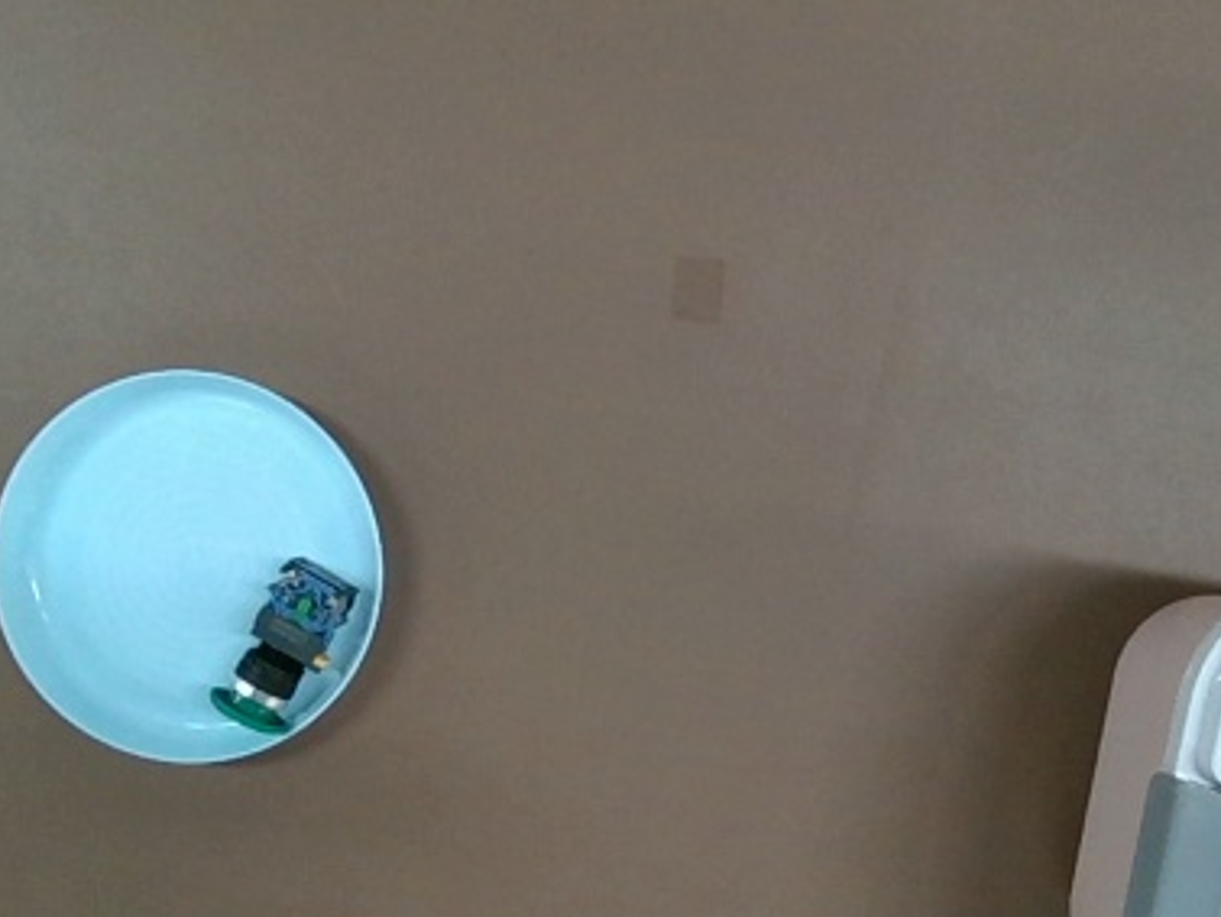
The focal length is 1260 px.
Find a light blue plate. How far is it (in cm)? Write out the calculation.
Location: (147, 520)
Endpoints: (186, 371), (186, 763)
Size in pixels = 763 - 371 = 392 px
Physical size ≈ 18.6 cm
Distance from the camera = focal length × physical size / size in pixels = 1260 × 18.6 / 392 = 59.8 cm
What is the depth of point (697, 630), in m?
0.606
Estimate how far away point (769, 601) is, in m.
0.605
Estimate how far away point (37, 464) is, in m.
0.590
